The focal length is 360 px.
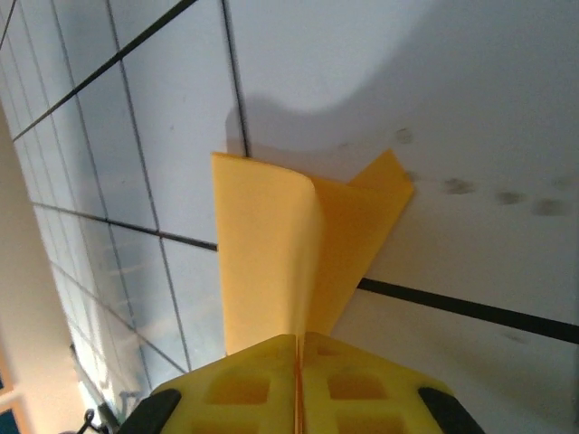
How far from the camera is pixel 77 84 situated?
0.254m

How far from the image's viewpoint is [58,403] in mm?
706

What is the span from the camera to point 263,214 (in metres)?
0.128

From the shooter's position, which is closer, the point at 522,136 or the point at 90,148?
the point at 522,136

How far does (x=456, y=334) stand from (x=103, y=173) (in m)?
0.256

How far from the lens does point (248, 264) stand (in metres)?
0.143

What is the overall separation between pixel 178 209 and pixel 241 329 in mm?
69

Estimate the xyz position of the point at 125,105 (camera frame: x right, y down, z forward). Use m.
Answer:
(-0.093, -0.066, 0.201)

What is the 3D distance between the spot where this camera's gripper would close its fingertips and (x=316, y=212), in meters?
0.040

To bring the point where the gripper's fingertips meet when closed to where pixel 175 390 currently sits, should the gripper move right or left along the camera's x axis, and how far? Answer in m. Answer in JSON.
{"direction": "left", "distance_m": 0.023}

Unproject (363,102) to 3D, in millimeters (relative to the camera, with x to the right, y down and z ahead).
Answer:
(19, -30, 91)

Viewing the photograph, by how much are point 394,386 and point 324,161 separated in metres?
0.063

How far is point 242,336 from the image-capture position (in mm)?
162

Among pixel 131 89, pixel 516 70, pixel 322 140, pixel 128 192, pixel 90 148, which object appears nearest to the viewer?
pixel 516 70

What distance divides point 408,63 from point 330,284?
0.215 ft

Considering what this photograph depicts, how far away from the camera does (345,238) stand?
0.103m

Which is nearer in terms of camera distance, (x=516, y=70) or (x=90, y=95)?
(x=516, y=70)

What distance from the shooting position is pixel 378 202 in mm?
93

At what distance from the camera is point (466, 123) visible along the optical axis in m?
0.074

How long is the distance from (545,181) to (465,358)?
4.7cm

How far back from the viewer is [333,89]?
96mm

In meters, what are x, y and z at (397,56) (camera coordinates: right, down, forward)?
(0.025, -0.038, 0.081)

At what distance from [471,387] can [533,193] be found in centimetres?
5.1

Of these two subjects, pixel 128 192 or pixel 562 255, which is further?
pixel 128 192

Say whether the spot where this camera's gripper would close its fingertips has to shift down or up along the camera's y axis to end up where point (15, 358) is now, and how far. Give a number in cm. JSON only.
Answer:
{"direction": "down", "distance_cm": 21.9}

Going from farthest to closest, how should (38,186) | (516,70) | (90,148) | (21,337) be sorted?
1. (21,337)
2. (38,186)
3. (90,148)
4. (516,70)

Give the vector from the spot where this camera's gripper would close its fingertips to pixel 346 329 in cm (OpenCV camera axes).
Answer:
(1.6, 0.1, 2.3)
